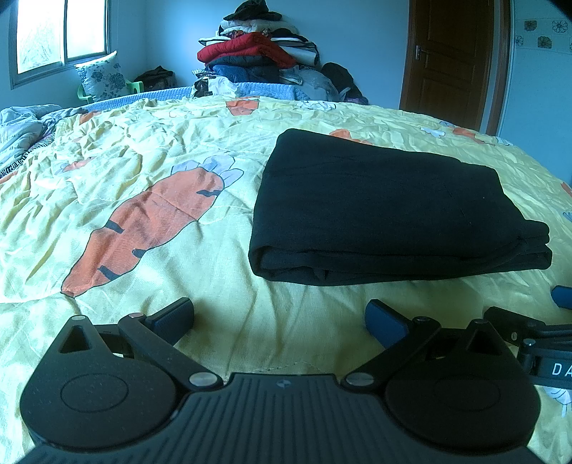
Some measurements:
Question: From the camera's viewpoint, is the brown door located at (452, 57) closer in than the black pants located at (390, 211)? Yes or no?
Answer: No.

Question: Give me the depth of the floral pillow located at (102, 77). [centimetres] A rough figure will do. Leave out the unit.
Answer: 144

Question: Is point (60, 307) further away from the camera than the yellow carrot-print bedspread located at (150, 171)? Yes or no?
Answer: No.

